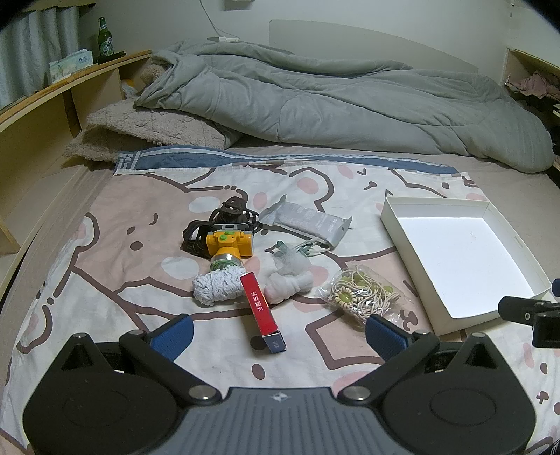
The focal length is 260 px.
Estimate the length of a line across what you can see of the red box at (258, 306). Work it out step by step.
Actual size ≈ 10.4 cm
Endpoints: (244, 274), (278, 351)
Size in the image = √((278 − 244)² + (351 − 274)²) = 84 px
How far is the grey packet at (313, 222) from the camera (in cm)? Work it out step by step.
Actual size ≈ 14.5 cm
Endpoints: (271, 206), (344, 234)
Size in the image = √((344 − 271)² + (234 − 206)²) = 78 px
Depth = focal length × actual size / size in the image = 260 × 14.5 / 78 = 48.3 cm
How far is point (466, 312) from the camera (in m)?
0.34
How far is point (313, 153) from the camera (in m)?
0.69
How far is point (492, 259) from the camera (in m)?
0.41
